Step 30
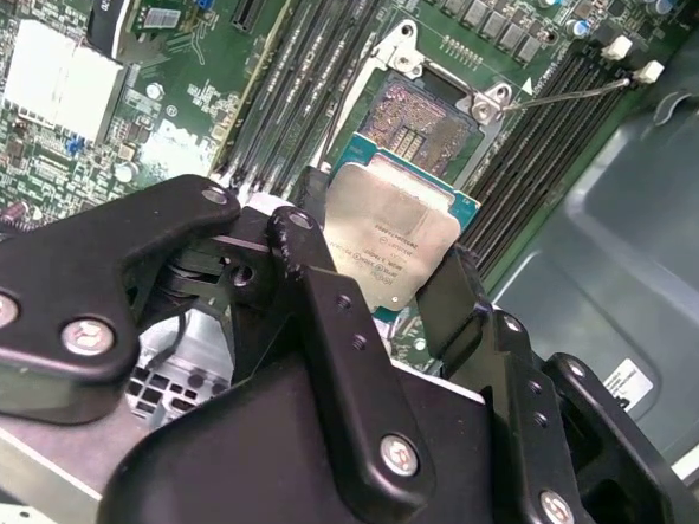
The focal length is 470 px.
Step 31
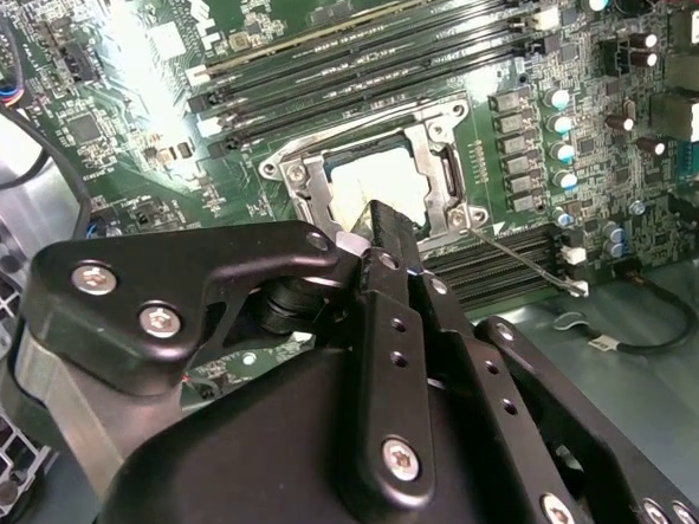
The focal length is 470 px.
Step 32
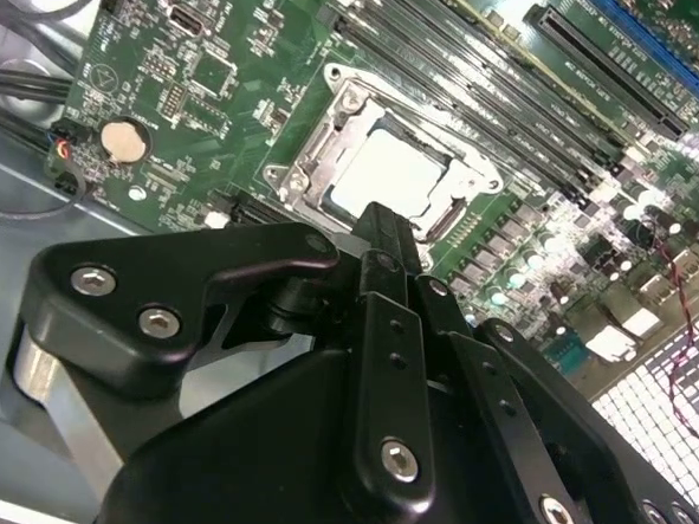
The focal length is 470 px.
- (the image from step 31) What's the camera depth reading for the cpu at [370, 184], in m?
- Roughly 0.23 m.
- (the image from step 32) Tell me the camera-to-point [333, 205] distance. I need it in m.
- I'd estimate 0.24 m.
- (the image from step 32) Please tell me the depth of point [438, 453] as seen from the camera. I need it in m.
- Estimated at 0.08 m.
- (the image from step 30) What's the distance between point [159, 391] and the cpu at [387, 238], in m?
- Best guess: 0.23 m.
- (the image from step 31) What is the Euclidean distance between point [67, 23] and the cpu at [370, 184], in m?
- 0.15 m or so.
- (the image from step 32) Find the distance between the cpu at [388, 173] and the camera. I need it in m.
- It's about 0.22 m away.
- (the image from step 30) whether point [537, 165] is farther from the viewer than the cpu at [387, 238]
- yes
